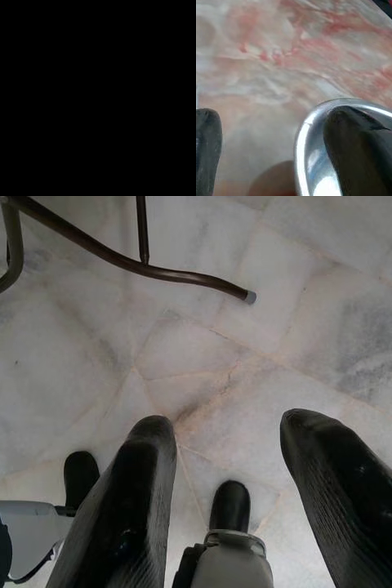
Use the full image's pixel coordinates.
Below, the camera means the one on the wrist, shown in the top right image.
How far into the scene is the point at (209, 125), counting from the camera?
79 mm
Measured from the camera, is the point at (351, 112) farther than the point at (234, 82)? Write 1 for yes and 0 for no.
0
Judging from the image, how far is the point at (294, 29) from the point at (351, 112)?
319 mm
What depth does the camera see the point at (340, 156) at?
93 mm
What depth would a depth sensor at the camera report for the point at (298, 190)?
147 mm
